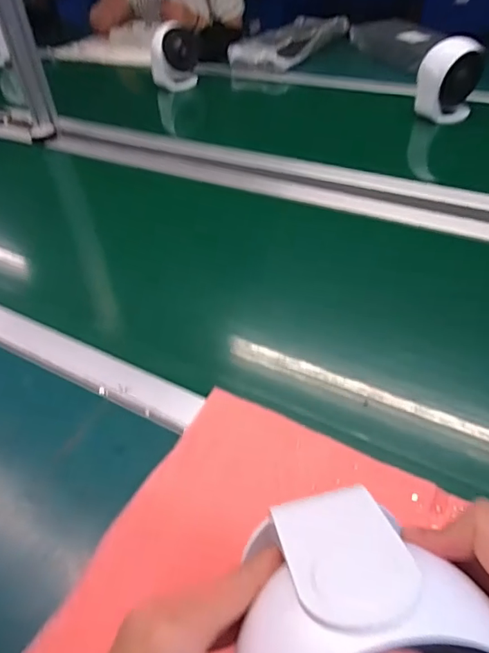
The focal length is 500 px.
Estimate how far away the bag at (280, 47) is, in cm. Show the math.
Opposite edges: (231, 67), (348, 21)
True span ≈ 35.5 cm
Span in pixels = sqrt((348 - 231)^2 + (67 - 21)^2) = 126 px
Distance from the camera = focal length * true span / span in pixels = 500 * 35.5 / 126 = 140.9 cm
